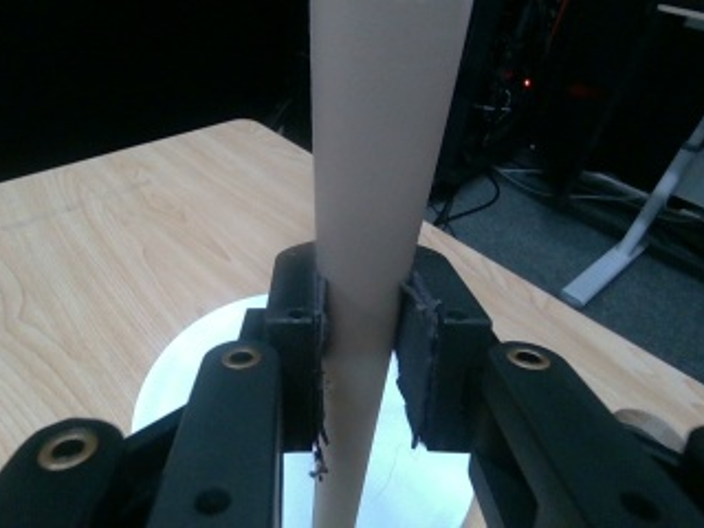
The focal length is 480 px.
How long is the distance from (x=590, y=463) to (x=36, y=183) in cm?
53.7

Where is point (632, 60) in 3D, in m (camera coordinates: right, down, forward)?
(0.785, -0.574, 1.415)

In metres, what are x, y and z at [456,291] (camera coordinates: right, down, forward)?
(0.018, 0.005, 0.087)

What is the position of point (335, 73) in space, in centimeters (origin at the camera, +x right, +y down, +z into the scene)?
(-0.2, -2.7, 6.7)

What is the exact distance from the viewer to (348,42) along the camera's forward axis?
6.4 centimetres

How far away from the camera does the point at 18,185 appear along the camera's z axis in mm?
447

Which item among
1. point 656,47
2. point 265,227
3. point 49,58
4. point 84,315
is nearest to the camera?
point 84,315

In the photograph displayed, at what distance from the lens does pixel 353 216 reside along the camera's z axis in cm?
7.9

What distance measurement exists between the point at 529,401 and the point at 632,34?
1.710 meters

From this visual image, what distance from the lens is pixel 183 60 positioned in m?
1.343

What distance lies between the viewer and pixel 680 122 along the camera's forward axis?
174.9 centimetres

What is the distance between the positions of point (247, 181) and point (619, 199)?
171.1cm

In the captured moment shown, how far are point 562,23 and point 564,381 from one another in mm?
2042

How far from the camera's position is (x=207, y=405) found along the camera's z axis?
0.061 m

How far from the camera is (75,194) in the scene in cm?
44.9

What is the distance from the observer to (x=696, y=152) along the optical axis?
135.3cm

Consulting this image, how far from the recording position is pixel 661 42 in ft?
5.537

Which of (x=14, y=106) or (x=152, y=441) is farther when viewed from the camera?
(x=14, y=106)

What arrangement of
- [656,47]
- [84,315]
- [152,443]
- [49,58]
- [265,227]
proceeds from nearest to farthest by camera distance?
[152,443] → [84,315] → [265,227] → [49,58] → [656,47]

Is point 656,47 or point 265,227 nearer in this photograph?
point 265,227

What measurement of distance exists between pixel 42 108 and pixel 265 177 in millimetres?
991

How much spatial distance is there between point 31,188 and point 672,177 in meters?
1.543

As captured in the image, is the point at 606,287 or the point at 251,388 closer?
the point at 251,388
